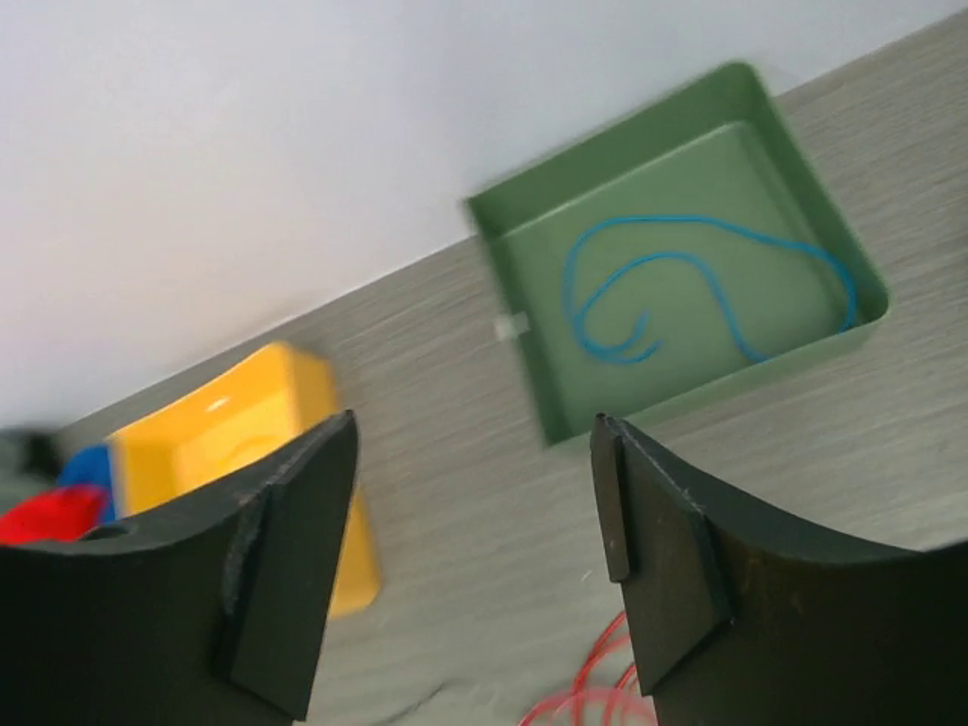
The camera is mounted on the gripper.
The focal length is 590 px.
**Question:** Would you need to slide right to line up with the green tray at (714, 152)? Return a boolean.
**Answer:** true

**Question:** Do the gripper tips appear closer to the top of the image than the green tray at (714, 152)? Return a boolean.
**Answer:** False.

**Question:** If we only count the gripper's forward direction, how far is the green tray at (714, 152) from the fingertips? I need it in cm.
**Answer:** 28.9 cm in the pointing direction.

